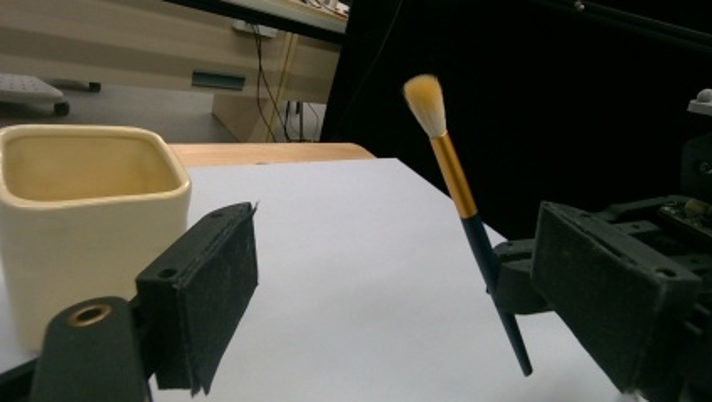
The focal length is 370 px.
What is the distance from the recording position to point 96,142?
0.23 m

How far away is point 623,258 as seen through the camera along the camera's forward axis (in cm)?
6.8

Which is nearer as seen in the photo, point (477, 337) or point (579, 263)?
point (579, 263)

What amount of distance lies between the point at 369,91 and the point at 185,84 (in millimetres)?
710

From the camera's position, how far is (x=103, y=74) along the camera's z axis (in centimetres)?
120.9

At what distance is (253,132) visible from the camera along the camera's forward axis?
1775 millimetres

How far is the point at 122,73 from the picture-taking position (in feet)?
4.06

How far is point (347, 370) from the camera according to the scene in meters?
0.26

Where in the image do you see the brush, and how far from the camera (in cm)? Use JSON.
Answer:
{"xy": [458, 180], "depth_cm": 13.5}

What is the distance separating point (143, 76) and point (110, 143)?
127.6 centimetres

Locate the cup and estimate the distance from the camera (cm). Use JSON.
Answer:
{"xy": [83, 219], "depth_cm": 16.9}

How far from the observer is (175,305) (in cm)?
6.3

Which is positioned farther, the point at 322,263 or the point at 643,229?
the point at 322,263

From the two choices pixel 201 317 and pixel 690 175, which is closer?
pixel 201 317

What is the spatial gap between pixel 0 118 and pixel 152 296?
1.87m

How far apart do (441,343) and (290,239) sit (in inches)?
6.84

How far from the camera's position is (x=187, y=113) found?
6.419ft

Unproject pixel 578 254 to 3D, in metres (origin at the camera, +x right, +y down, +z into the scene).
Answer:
(0.048, 0.012, 0.079)

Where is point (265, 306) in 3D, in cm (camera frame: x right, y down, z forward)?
(-7.2, 8.4, 29.0)
